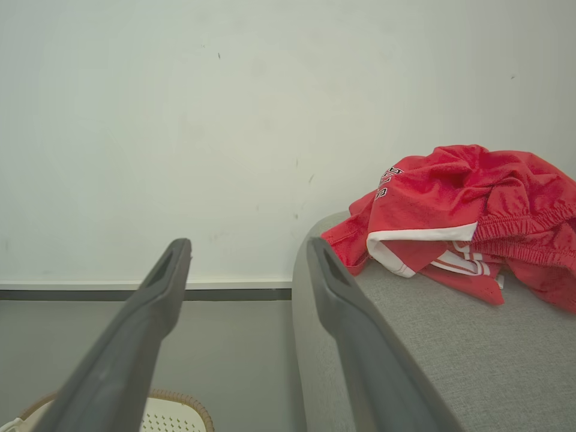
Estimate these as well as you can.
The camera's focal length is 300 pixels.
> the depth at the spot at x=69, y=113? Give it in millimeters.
About 569 mm
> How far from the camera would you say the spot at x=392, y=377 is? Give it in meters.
About 0.061 m
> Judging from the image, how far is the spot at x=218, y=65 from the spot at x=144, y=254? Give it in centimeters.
About 47.3 cm
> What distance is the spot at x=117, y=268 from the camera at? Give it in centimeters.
About 72.2 cm
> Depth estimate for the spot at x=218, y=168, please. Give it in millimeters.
About 634 mm
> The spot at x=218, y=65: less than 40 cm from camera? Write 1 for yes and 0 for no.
0
